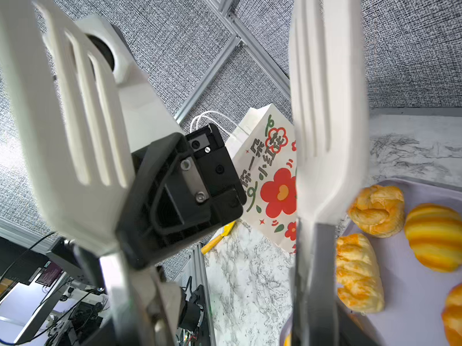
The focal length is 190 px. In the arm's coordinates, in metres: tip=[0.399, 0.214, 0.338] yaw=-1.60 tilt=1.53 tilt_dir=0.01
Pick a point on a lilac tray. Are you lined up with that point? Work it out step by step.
Lilac tray: pixel (408, 323)
Spot straight below the gripper: (234, 278)
Offset right in the picture ~ 0.010 m
Offset up in the picture ~ 0.076 m (as if seen from straight overhead; perspective puts the point's pixel below the landing spot)
Picture right, in the arm's axes = (cos(yaw), sin(yaw)) = (cos(-1.60), sin(-1.60)) = (-0.029, -1.000)
Picture up, in the arm's axes = (-sin(yaw), cos(yaw)) = (1.000, -0.029)
Move = offset right * picture right + offset up * picture up = 0.010 * (-0.029, -1.000) + 0.076 * (1.000, -0.029) = (0.076, -0.012) m
Goal = tip + move = (0.399, 0.214) + (0.076, -0.012) = (0.475, 0.202) m
Length of the move = sqrt(0.076**2 + (-0.012)**2) = 0.077 m
Lined up (within 0.02 m)? 0.077 >= 0.02, so no
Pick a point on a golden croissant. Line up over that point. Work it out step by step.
Golden croissant: pixel (360, 294)
Spot straight below the gripper: (234, 278)
Offset right in the picture ~ -0.019 m (as if seen from straight overhead; perspective puts the point's pixel right of the landing spot)
Offset up in the picture ~ 0.107 m (as if seen from straight overhead; perspective puts the point's pixel below the landing spot)
Picture right, in the arm's axes = (cos(yaw), sin(yaw)) = (cos(-1.60), sin(-1.60)) = (-0.029, -1.000)
Picture up, in the arm's axes = (-sin(yaw), cos(yaw)) = (1.000, -0.029)
Move = offset right * picture right + offset up * picture up = -0.019 * (-0.029, -1.000) + 0.107 * (1.000, -0.029) = (0.108, 0.016) m
Goal = tip + move = (0.399, 0.214) + (0.108, 0.016) = (0.507, 0.230) m
Length of the move = sqrt(0.108**2 + 0.016**2) = 0.109 m
Already lined up (within 0.02 m)? 0.109 >= 0.02, so no
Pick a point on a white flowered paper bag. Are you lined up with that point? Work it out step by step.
White flowered paper bag: pixel (264, 159)
Spot straight below the gripper: (234, 278)
Offset right in the picture ~ -0.025 m (as if seen from straight overhead; perspective puts the point's pixel right of the landing spot)
Offset up in the picture ~ 0.297 m
Picture right, in the arm's axes = (cos(yaw), sin(yaw)) = (cos(-1.60), sin(-1.60)) = (-0.029, -1.000)
Picture up, in the arm's axes = (-sin(yaw), cos(yaw)) = (1.000, -0.029)
Move = offset right * picture right + offset up * picture up = -0.025 * (-0.029, -1.000) + 0.297 * (1.000, -0.029) = (0.298, 0.016) m
Goal = tip + move = (0.399, 0.214) + (0.298, 0.016) = (0.697, 0.230) m
Length of the move = sqrt(0.298**2 + 0.016**2) = 0.298 m
Lined up (within 0.02 m)? 0.298 >= 0.02, so no
